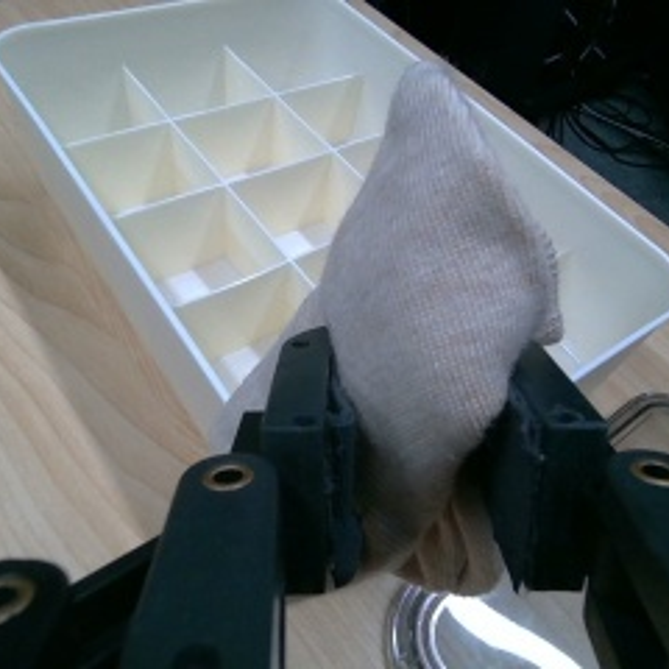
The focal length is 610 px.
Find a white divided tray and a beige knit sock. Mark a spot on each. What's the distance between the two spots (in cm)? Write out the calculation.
White divided tray: pixel (146, 132), depth ≈ 30.6 cm
Beige knit sock: pixel (433, 299), depth ≈ 8.2 cm
Offset in the image plane ≈ 15.1 cm
Depth offset = 30.6 − 8.2 = 22.4 cm
Straight-line distance = √(offset in the image plane² + depth offset²) = √(15.1² + 22.4²) = 27.0 cm
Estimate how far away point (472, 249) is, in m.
0.08
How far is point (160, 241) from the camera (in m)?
0.29
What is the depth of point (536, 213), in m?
0.30
